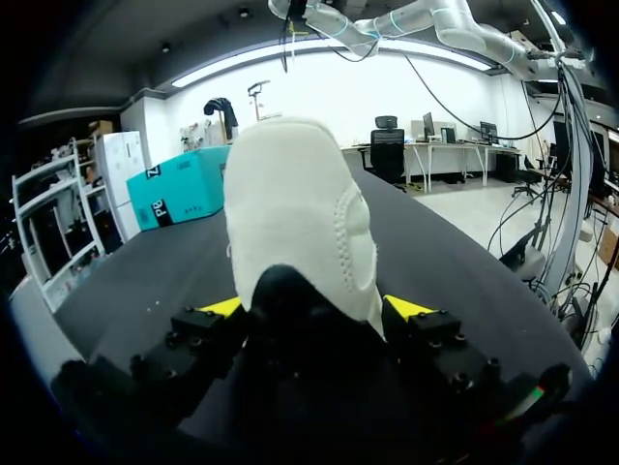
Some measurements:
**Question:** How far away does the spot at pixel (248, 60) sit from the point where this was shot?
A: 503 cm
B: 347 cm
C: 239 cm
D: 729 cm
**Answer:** C: 239 cm

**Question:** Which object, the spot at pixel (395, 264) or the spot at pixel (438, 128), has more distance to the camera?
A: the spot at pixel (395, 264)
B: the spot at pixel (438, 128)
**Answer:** B: the spot at pixel (438, 128)

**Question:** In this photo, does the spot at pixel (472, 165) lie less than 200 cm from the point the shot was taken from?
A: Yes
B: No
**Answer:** B: No

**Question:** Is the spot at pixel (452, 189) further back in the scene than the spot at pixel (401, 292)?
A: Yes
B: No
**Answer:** A: Yes

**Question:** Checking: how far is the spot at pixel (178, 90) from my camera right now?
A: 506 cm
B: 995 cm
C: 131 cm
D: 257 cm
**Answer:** D: 257 cm

